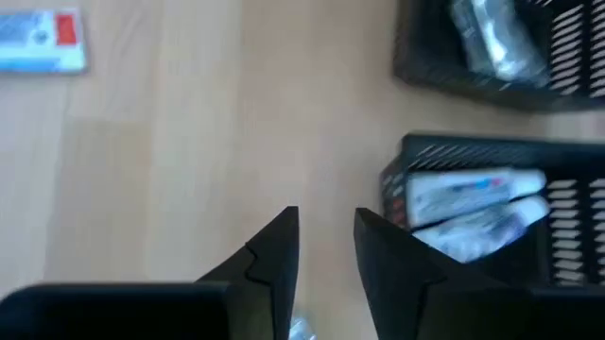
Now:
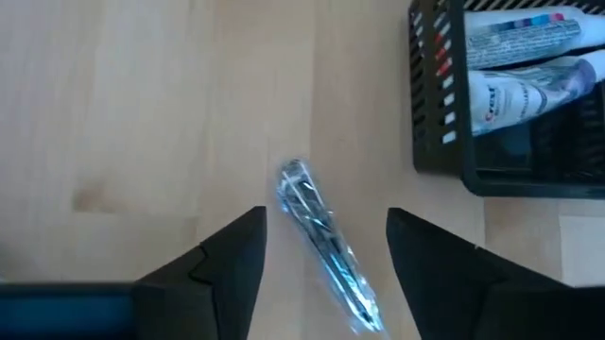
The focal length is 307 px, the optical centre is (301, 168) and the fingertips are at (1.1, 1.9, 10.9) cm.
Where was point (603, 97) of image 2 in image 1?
[537, 240]
